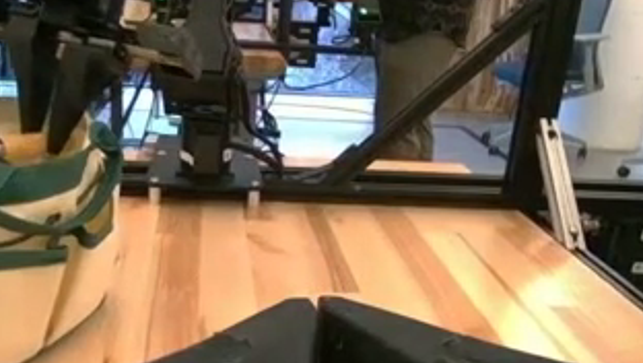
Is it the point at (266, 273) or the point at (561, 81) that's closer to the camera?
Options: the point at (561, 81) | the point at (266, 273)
the point at (266, 273)

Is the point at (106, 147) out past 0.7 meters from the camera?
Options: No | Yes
No

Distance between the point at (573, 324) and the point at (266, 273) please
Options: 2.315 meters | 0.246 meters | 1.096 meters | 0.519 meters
0.246 meters

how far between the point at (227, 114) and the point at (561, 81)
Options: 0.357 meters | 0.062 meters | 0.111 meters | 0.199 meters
0.357 meters

